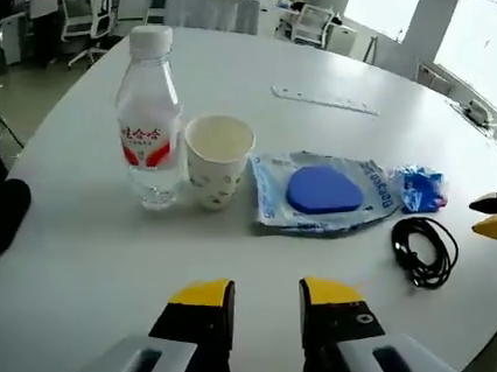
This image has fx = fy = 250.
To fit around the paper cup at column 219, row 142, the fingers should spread 0.052 metres.
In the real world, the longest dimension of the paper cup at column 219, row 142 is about 0.095 metres.
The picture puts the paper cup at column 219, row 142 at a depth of 0.261 metres.
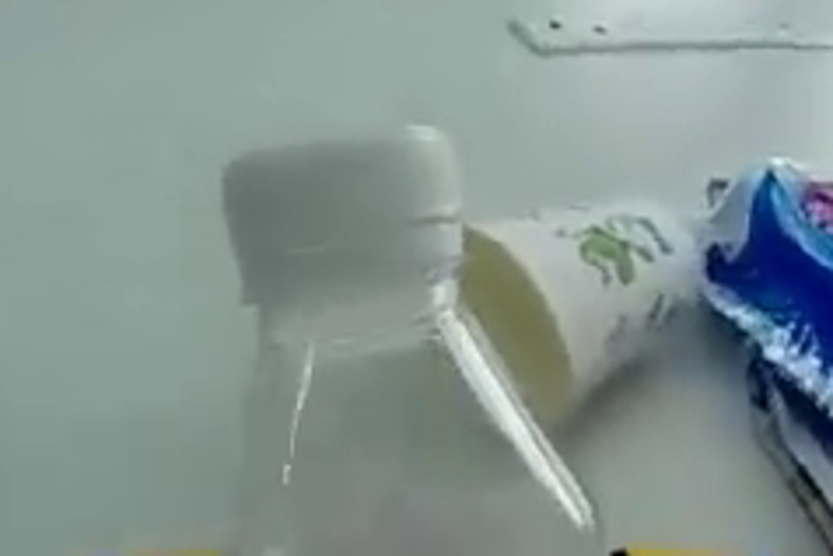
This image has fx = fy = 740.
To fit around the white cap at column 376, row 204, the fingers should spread 0.016 metres.
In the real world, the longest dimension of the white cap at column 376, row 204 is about 0.027 metres.
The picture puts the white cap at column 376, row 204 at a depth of 0.083 metres.
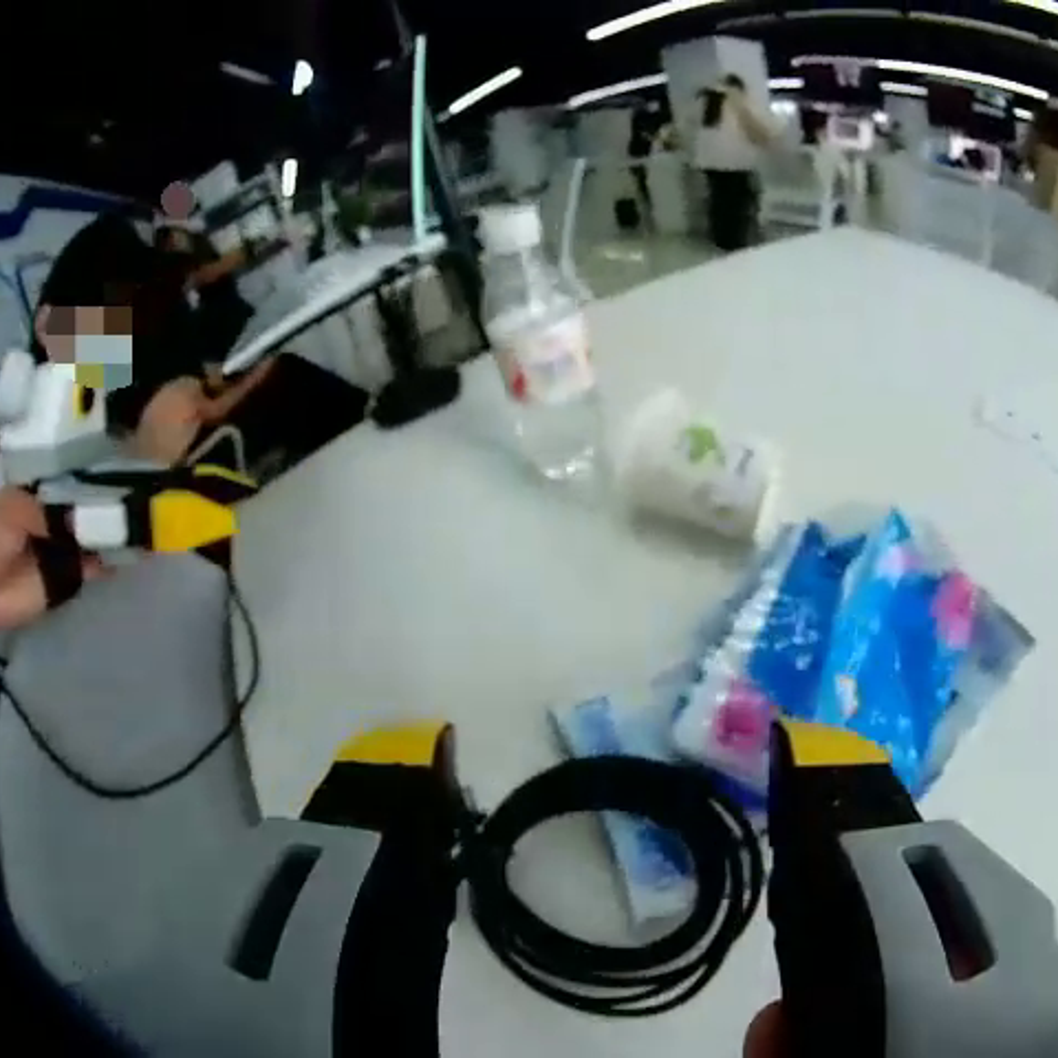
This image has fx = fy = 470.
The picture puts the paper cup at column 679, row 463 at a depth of 0.232 metres.
